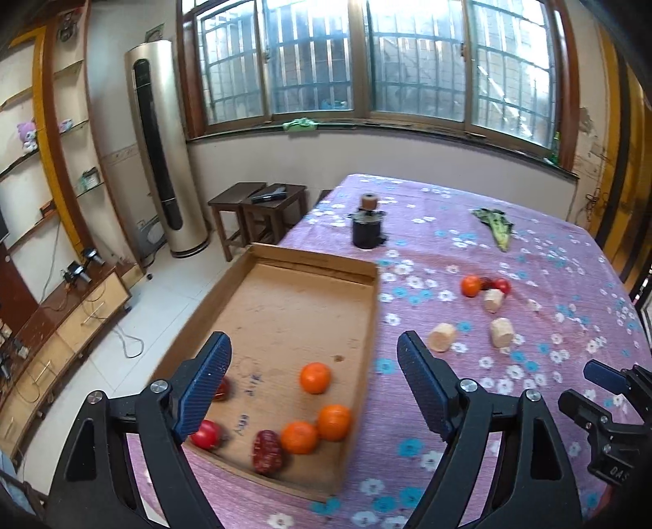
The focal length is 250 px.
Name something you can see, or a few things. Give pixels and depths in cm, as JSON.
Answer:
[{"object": "green leafy vegetable", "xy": [498, 232], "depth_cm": 44.1}, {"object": "red tomato", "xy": [206, 433], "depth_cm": 17.5}, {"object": "purple flowered tablecloth", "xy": [529, 260], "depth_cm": 38.0}, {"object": "shallow cardboard box", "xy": [285, 309], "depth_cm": 33.0}, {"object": "cork", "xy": [368, 201], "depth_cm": 41.8}]

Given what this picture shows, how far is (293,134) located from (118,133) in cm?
138.4

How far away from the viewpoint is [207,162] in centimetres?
173.1

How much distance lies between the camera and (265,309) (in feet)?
1.077

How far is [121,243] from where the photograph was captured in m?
1.525

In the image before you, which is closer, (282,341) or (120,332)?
(282,341)

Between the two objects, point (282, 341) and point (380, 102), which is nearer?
point (282, 341)

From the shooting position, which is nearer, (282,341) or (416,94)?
(282,341)

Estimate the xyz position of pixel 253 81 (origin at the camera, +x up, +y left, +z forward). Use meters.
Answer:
(1.362, 0.441, 1.447)

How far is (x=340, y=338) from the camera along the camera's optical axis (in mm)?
294

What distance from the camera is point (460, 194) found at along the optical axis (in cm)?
64.0

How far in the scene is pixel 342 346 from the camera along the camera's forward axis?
28.5 centimetres

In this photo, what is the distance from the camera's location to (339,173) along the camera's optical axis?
142.4cm

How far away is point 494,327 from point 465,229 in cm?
30.3

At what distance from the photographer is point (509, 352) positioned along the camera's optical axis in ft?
0.796

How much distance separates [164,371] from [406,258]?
39.4 centimetres

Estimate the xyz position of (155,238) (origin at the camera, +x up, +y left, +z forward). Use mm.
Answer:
(251, 1389, 1889)

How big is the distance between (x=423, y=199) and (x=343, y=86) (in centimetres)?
117.1
